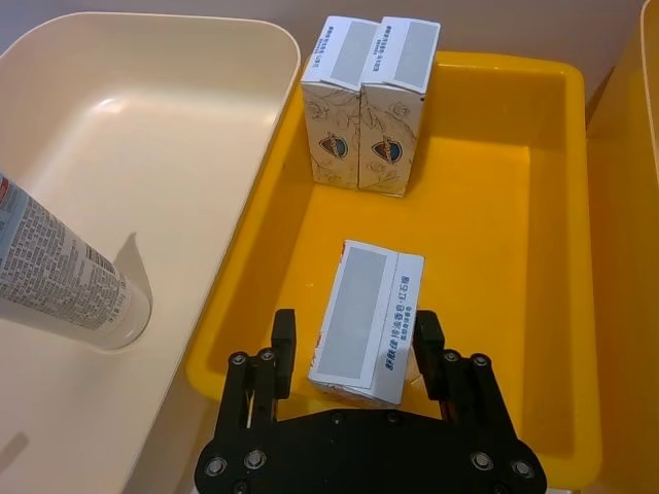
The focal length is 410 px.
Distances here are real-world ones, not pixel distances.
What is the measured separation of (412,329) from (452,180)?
175 millimetres

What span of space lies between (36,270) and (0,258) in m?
0.018

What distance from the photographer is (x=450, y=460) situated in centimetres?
10.7

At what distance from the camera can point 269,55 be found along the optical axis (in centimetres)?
31.1

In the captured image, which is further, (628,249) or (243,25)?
(243,25)

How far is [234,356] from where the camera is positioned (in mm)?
150

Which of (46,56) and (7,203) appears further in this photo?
(46,56)

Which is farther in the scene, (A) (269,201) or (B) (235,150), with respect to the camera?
(B) (235,150)

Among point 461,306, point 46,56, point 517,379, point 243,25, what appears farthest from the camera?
point 46,56

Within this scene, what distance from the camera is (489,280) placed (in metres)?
0.266

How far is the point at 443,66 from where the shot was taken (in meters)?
0.269

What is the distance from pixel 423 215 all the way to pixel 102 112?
315 millimetres

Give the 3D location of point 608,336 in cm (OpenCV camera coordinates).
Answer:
(12.3, 4.0, 17.8)

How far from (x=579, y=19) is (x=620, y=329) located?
18.9cm

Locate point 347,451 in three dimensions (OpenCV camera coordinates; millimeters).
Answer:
(4, 56, 110)

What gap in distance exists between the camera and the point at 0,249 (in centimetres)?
17.9

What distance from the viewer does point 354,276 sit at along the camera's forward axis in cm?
16.6

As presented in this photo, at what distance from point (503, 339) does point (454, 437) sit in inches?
6.03

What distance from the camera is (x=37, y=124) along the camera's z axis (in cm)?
34.8

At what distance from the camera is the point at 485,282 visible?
0.266 metres

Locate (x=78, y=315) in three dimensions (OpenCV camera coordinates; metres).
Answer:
(-0.139, 0.038, 0.222)

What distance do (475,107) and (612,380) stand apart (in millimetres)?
198

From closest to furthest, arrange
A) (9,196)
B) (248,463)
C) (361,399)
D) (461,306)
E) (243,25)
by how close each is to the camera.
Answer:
(248,463) → (361,399) → (9,196) → (461,306) → (243,25)
